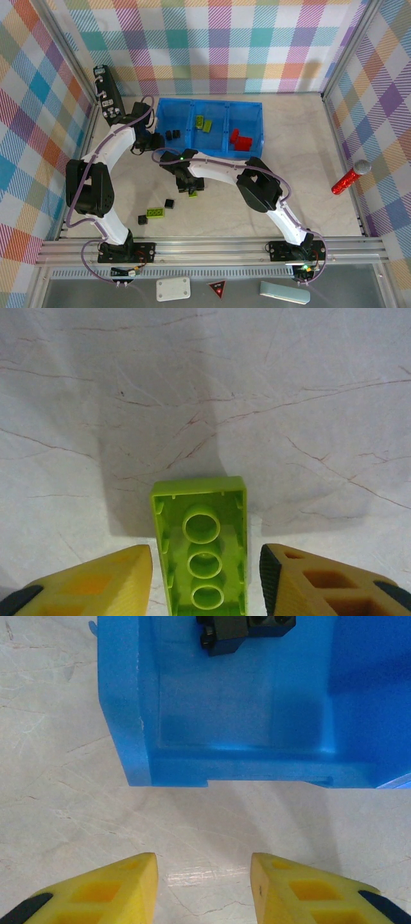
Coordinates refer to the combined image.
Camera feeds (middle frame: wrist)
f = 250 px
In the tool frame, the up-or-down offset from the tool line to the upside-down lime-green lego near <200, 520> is 1.4 cm up.
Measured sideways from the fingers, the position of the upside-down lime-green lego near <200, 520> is 0.2 cm to the left.
